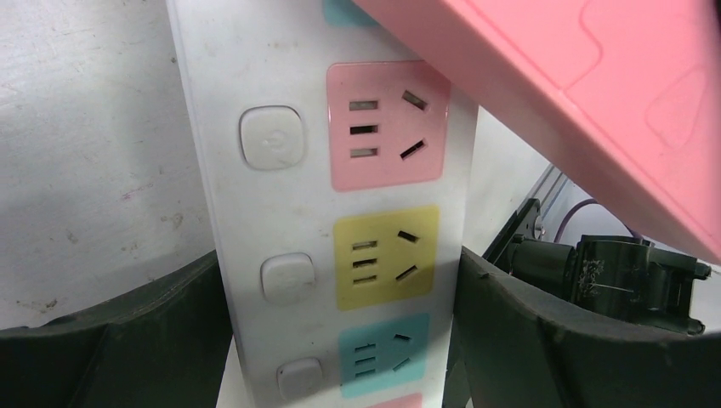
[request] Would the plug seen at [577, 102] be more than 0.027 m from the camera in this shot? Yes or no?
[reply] yes
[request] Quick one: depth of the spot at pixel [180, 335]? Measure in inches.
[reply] 3.8 in
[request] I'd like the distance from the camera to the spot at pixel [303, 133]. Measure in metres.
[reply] 0.087 m
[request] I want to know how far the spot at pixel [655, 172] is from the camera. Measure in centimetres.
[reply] 6.9 cm
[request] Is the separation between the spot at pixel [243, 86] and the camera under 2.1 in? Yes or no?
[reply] no
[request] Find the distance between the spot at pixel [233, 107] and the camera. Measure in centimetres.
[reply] 8.0 cm
